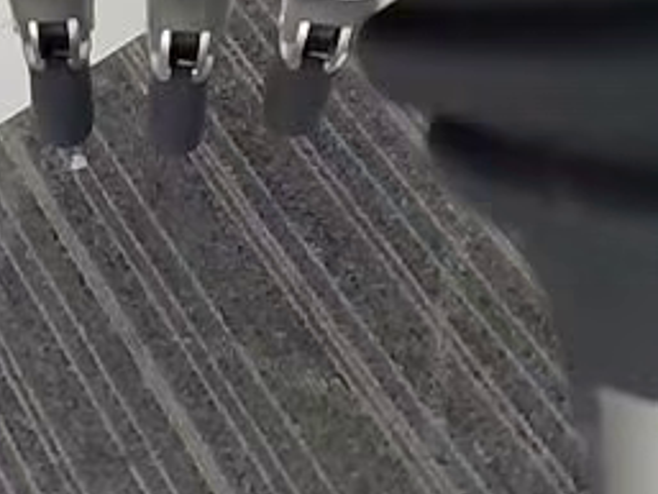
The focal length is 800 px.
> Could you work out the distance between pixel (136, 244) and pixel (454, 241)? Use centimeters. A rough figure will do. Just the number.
22
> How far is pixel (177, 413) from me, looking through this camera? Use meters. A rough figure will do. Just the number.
0.52
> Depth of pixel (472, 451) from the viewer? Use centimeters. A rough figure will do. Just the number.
52
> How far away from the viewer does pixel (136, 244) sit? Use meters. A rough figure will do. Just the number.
0.55
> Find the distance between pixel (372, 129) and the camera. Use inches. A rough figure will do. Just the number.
23
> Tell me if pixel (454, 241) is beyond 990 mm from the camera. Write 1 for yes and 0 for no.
0
